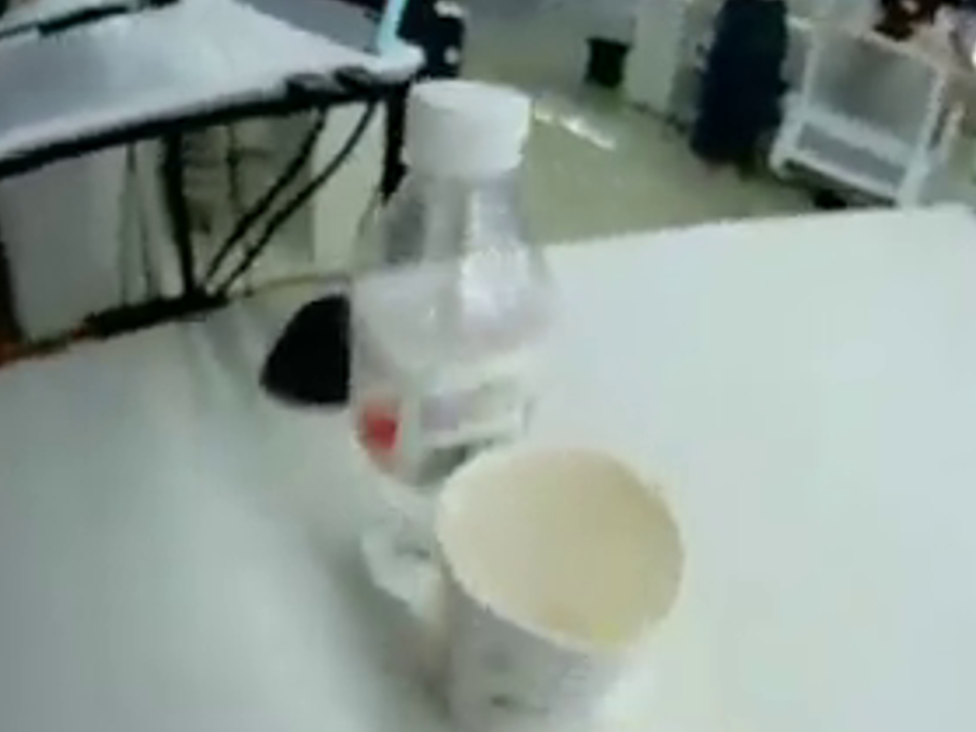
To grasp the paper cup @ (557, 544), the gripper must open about 0.06 metres.
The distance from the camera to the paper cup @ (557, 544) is 0.20 metres.
